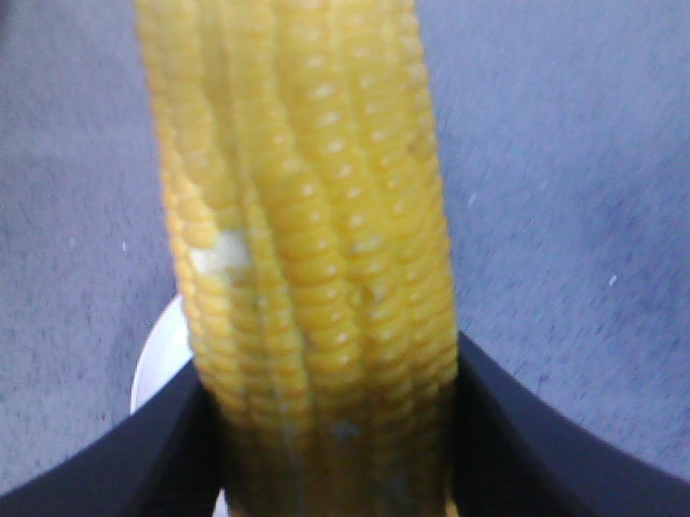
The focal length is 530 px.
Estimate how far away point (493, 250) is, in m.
0.37
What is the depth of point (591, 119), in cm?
40.2
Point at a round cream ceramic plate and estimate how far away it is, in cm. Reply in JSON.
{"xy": [166, 352], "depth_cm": 34.2}
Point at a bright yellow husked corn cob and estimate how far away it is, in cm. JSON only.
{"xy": [303, 199], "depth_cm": 8.0}
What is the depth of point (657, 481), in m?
0.07
